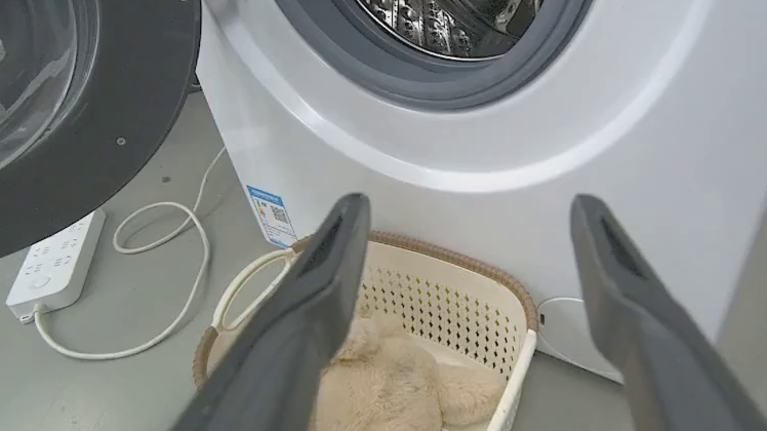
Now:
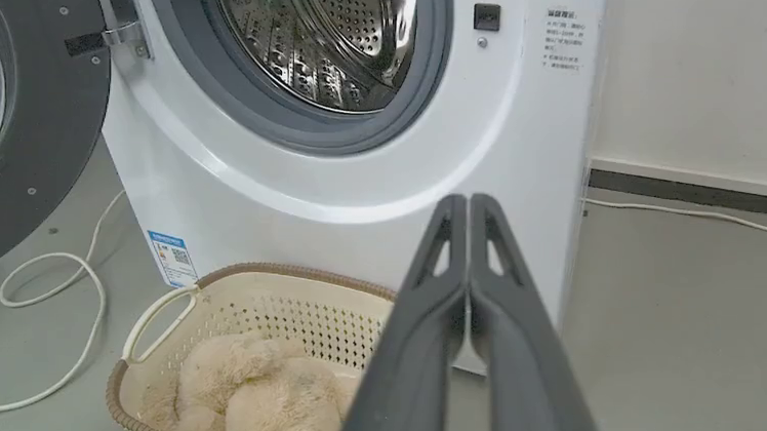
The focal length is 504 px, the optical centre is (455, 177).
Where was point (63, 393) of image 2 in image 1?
[164, 346]
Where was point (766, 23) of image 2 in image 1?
out of view
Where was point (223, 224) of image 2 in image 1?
[320, 184]
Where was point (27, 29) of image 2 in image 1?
out of view
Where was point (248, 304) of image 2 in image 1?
hidden
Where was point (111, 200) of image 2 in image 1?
[218, 151]
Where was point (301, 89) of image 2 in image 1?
[407, 35]
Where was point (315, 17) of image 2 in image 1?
out of view
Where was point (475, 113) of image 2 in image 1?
[633, 56]
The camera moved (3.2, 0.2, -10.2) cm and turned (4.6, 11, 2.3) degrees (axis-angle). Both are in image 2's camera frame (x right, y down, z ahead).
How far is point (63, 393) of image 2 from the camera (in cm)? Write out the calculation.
Same point in image 1: (164, 346)
Lens distortion: too large to triangulate
Estimated depth ≈ 66.3 cm
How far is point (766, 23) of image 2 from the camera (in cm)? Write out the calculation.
Same point in image 1: out of view, so can't triangulate
Estimated depth ≈ 81.7 cm
